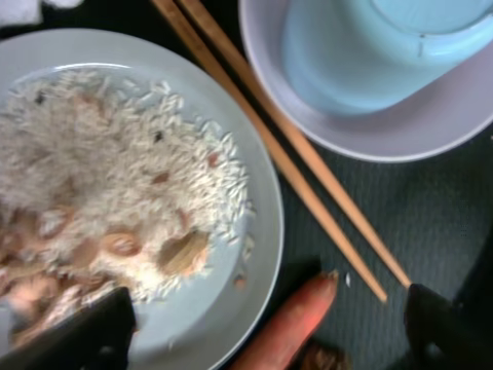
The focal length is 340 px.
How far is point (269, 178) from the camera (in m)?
0.172
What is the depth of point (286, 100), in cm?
14.0
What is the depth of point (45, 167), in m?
0.162
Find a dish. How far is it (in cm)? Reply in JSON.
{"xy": [411, 132], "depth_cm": 14.6}
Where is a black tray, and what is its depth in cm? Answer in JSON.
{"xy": [463, 207], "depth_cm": 19.1}
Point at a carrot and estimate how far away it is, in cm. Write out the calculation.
Position in the image: (272, 349)
Opposite edges: (276, 314), (306, 339)
Size in the image = √((306 - 276)² + (339 - 314)²) = 39 px
True size ≈ 2.1 cm
Distance = focal length · true size / size in the image = 340 · 2.1 / 39 = 18.3 cm
